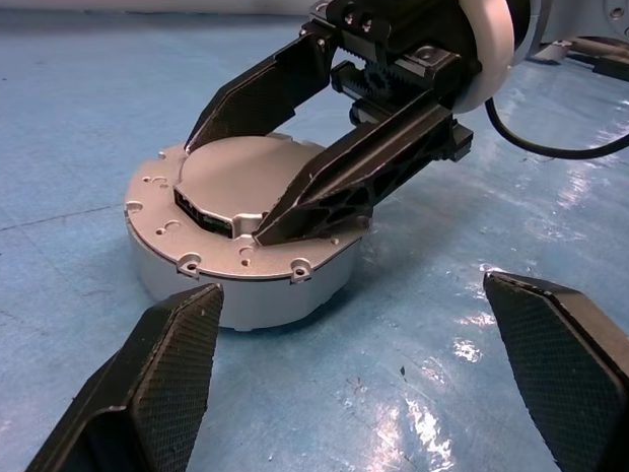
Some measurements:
straight-line distance the grey lid at column 245, row 169 to the round motor housing at column 245, row 301 (centimetres):
5.0
straight-line distance point column 27, row 250 to point column 487, row 86 (centimetres):
19.2
straight-line distance point column 576, row 344 to point column 67, row 304 (centimetres):
15.6
straight-line distance point column 372, row 292 to point column 586, row 128 (centimetres):
38.7
range to the round motor housing at column 245, row 301 (centimetres):
13.0
range to point column 304, row 276 (centimetres):
12.7
